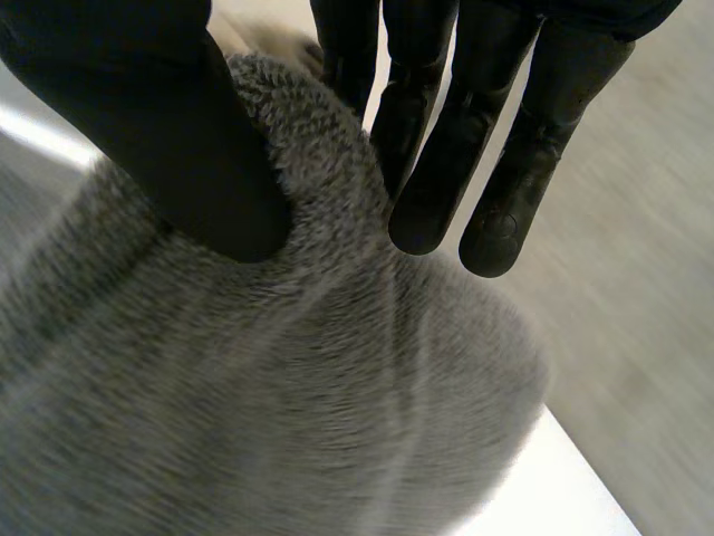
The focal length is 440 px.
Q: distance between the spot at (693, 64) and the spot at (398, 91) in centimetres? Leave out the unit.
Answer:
65.4
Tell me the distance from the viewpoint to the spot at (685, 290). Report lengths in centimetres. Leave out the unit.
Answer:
52.0
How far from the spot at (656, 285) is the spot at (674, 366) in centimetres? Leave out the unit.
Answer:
9.9
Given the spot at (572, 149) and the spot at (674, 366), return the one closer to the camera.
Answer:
spot at (674, 366)
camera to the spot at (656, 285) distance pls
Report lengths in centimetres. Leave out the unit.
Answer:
54.1
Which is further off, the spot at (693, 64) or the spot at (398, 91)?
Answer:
spot at (693, 64)
